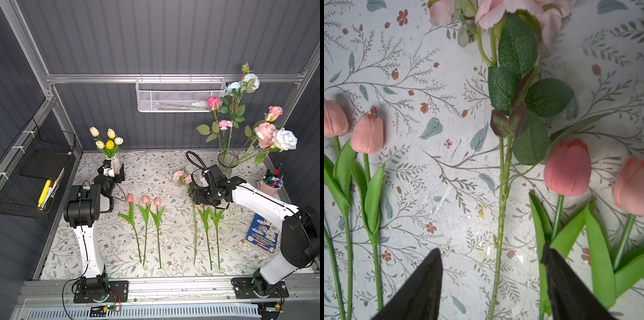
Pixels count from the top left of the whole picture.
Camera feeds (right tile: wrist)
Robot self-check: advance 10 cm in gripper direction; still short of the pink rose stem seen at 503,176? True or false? False
